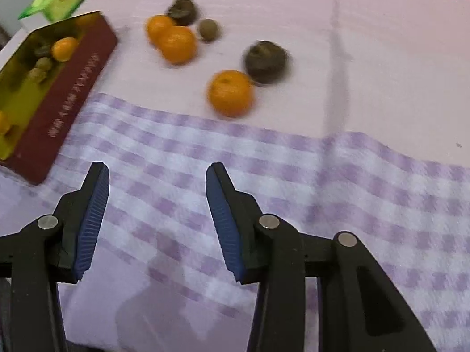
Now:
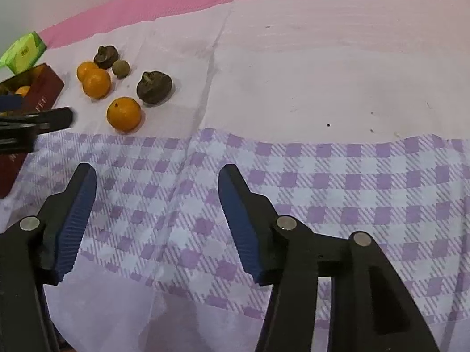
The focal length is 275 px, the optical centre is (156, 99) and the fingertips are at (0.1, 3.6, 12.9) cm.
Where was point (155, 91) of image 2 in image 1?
[273, 68]
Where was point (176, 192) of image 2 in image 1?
[325, 215]
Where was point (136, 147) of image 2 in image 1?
[248, 141]
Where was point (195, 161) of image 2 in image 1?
[349, 176]
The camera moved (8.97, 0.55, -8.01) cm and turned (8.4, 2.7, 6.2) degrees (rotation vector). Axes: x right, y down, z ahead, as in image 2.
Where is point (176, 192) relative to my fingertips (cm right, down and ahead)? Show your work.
Match in image 1: (325, 215)
Lens distortion: too large to triangulate
Depth by eye ~ 21.3 cm
Right of the camera ~ 1.6 cm
Down from the camera ~ 7.6 cm
From the fingertips = (right, down, depth) - fingertips = (1.6, 7.6, 21.3) - (0.1, 3.6, 12.9) = (1.5, 4.0, 8.4) cm
If I closed now, would that point be between the fingertips? no
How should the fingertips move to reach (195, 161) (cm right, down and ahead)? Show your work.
Match in image 1: (349, 176)
Lens distortion: too large to triangulate
Depth by eye ~ 22.0 cm
Right of the camera ~ 3.2 cm
Down from the camera ~ 5.1 cm
From the fingertips = (right, down, depth) - fingertips = (3.2, 5.1, 22.0) - (0.1, 3.6, 12.9) = (3.1, 1.5, 9.1) cm
If I closed now, would that point be between the fingertips? no
